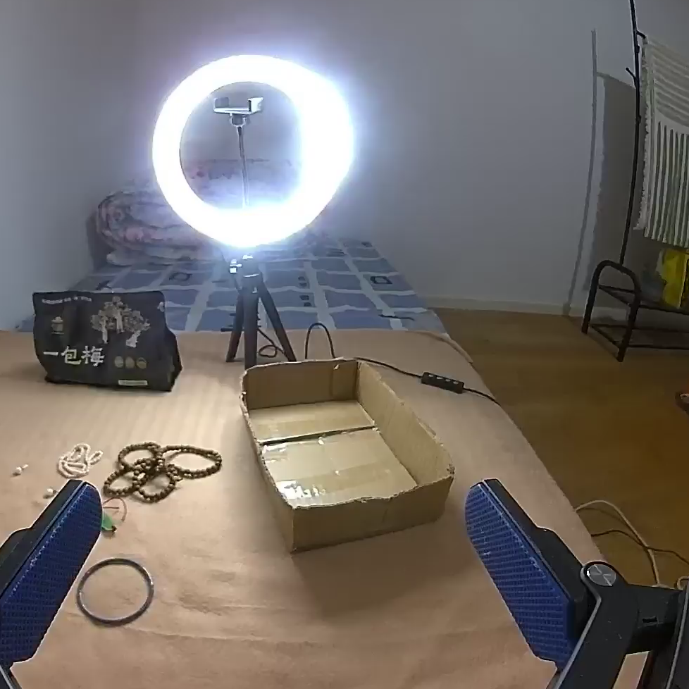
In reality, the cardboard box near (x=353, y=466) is 18.6cm wide.
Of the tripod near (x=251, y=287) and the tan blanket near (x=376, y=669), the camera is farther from the tripod.
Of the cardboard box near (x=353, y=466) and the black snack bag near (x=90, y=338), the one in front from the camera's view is the cardboard box.
